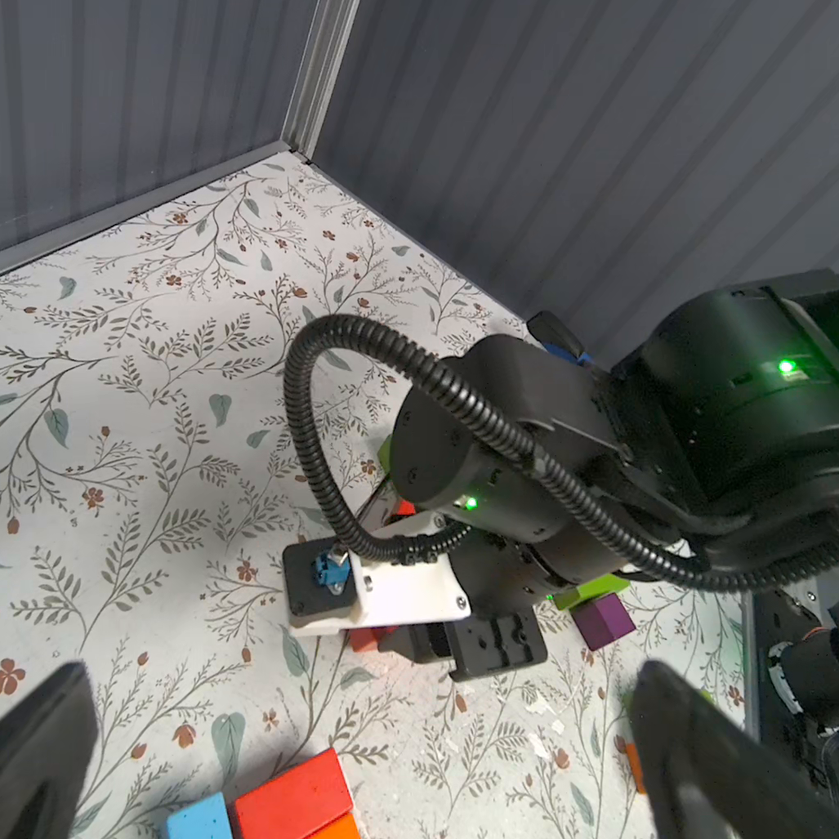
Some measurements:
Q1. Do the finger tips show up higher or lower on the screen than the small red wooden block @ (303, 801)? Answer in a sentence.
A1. The finger tips are higher in the photo.

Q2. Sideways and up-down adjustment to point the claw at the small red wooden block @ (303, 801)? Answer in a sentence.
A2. The lateral and vertical move bringing the gripper in line with the small red wooden block @ (303, 801) is 0.029m left and 0.225m down.

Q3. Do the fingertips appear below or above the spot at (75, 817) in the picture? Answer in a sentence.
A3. The fingertips appear above the spot at (75, 817) in the picture.

